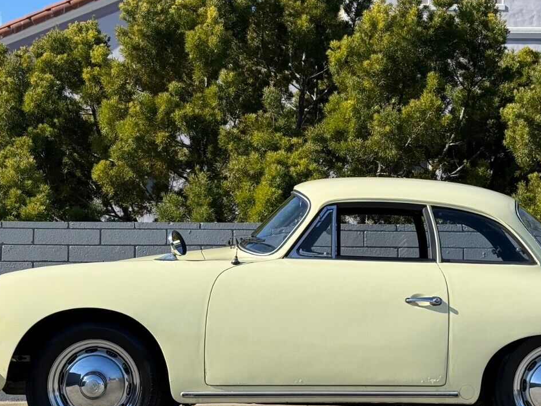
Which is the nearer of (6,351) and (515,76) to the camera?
(6,351)

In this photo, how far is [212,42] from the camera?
10.8 metres

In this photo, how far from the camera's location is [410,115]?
399 inches

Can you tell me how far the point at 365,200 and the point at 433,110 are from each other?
13.6 ft

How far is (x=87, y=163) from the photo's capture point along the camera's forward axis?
38.7 feet

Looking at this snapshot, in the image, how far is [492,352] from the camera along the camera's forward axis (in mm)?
5869

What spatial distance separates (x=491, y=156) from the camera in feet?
36.4

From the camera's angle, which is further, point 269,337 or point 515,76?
point 515,76

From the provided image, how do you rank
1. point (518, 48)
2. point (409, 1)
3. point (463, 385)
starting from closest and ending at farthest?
1. point (463, 385)
2. point (409, 1)
3. point (518, 48)

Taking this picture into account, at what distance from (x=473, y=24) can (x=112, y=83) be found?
387cm

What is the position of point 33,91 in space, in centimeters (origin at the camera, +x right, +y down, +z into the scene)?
(-249, -118, 1142)

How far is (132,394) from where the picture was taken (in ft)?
19.7

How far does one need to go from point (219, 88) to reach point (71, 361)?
522 centimetres

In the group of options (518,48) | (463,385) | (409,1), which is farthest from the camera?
(518,48)

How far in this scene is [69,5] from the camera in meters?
22.5

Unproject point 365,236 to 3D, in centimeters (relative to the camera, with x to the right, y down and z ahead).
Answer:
(71, 25, 791)

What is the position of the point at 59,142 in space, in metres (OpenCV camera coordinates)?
(-2.25, -0.65, 11.55)

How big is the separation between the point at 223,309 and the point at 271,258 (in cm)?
41

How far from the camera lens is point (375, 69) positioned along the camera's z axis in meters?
10.4

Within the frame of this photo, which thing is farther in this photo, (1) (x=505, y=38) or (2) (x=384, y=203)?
(1) (x=505, y=38)

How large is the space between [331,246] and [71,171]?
6.14 meters

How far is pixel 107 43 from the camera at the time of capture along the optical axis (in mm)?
12373

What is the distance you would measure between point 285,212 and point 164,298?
96 cm
